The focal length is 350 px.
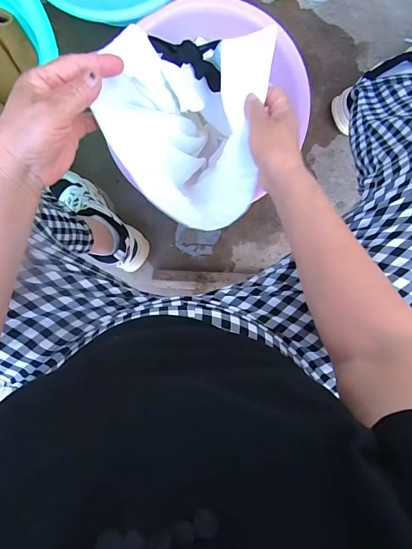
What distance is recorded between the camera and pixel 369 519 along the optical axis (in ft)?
0.496

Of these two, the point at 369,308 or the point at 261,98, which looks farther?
the point at 261,98

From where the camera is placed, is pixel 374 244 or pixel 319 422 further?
pixel 374 244

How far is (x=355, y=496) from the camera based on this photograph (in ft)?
0.524

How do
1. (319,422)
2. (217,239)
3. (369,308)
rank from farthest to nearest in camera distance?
(217,239)
(369,308)
(319,422)

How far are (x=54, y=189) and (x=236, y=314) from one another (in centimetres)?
48.1

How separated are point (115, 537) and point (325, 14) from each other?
0.810 m

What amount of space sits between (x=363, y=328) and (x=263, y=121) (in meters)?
0.230

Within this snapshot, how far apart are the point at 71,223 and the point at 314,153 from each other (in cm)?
46.8

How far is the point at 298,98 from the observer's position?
57.6cm

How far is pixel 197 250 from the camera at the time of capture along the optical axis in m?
0.729

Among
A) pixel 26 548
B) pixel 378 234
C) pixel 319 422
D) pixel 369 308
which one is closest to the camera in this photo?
pixel 26 548

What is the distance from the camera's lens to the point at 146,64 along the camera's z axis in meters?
0.342

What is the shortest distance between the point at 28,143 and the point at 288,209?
23.9cm

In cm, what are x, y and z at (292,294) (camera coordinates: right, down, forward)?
(9.4, 2.2, 38.0)

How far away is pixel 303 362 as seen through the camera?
0.366 meters

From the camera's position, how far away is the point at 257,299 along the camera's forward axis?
0.380m

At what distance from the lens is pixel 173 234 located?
725 millimetres

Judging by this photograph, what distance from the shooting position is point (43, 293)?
0.364 m

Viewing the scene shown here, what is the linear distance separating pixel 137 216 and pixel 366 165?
44.3cm

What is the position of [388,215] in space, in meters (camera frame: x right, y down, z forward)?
(0.178, -0.057, 0.342)

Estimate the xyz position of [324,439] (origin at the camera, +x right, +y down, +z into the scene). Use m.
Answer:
(0.062, 0.086, 0.182)

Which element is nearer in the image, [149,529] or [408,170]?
[149,529]
